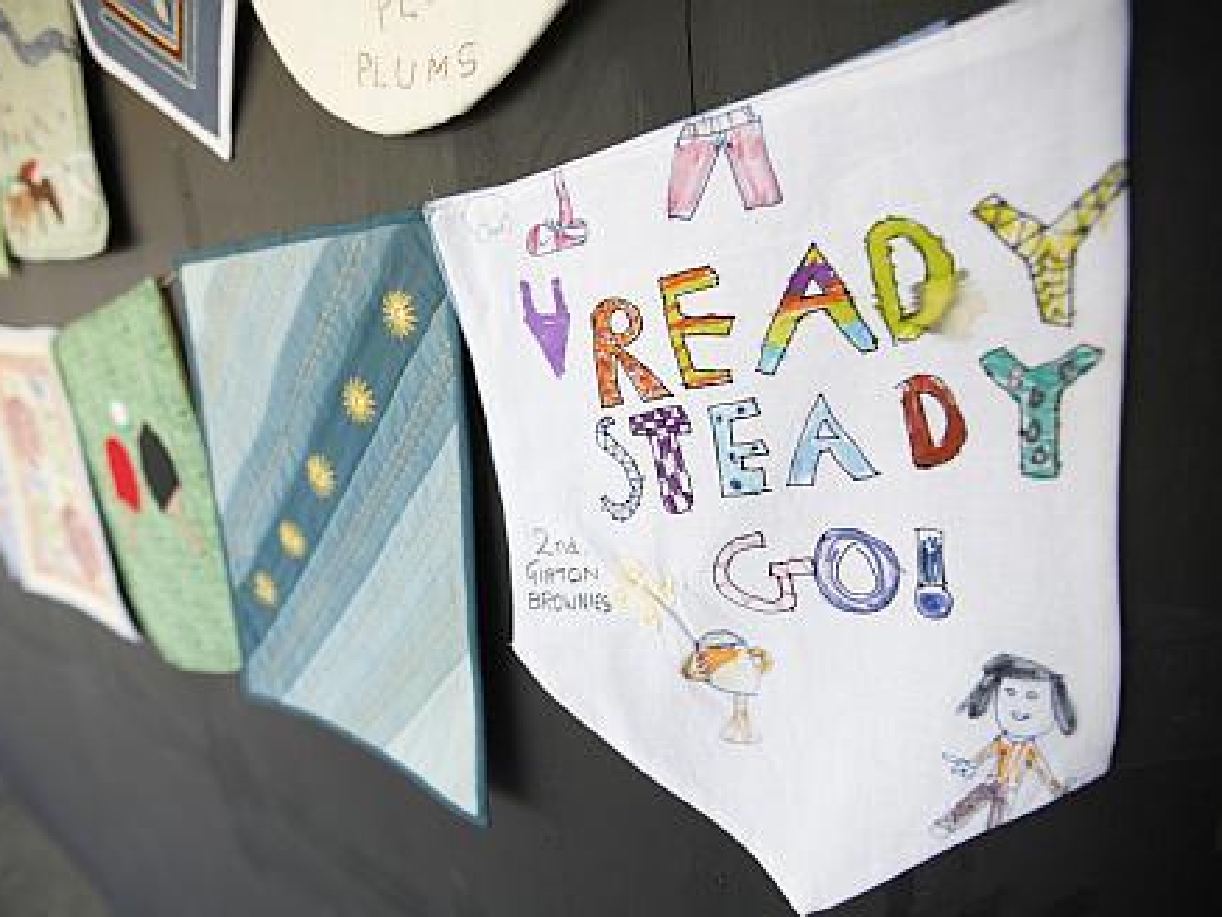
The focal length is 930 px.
Input: How far is the hanging fabric art piece at (348, 490) away from pixel (295, 314) (centimeters)?
Output: 8.7 cm
Input: in the picture how much farther away the hanging fabric art piece at (348, 490) is than pixel (591, 1)
Report lengths in centimeters.
Output: 14.8 cm
Input: depth of pixel (384, 314)
Report lengths in centimeters.
Output: 39.4 cm
Input: Which object, pixel (334, 18) or pixel (295, 314), has more distance to the camera?
Output: pixel (295, 314)
Input: Based on this photo, what's the distance between pixel (384, 314) and pixel (334, 18) (centimeters)?
Output: 11.4 cm
